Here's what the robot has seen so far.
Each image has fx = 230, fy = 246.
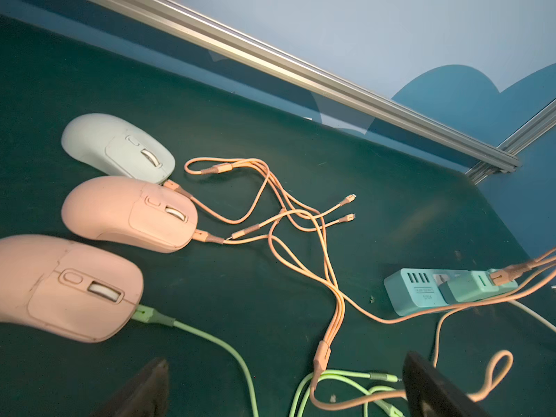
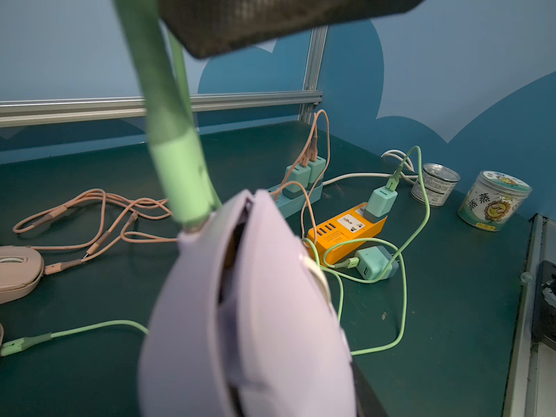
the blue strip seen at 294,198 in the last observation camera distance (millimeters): 373
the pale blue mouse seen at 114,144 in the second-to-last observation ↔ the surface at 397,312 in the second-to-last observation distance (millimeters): 356
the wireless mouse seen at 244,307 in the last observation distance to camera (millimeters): 51
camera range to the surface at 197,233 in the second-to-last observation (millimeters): 236
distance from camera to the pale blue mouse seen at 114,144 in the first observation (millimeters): 237
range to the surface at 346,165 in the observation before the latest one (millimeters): 436
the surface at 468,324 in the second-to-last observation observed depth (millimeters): 313
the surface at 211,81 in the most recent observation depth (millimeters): 593
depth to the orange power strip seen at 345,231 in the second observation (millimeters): 322
